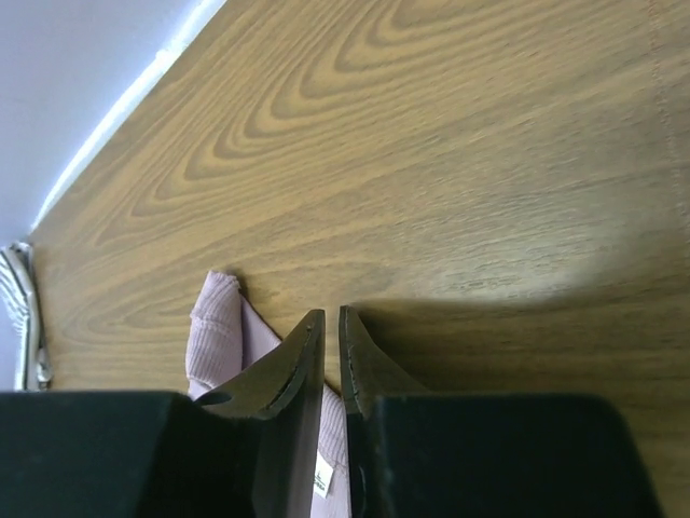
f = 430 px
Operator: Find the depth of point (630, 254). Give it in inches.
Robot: 3.4in.
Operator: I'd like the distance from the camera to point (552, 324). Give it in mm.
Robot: 98mm.
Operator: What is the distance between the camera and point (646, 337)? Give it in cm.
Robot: 8.4cm.
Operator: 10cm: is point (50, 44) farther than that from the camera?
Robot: Yes.
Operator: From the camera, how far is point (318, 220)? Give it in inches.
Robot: 6.1in.
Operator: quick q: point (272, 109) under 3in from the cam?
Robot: No.
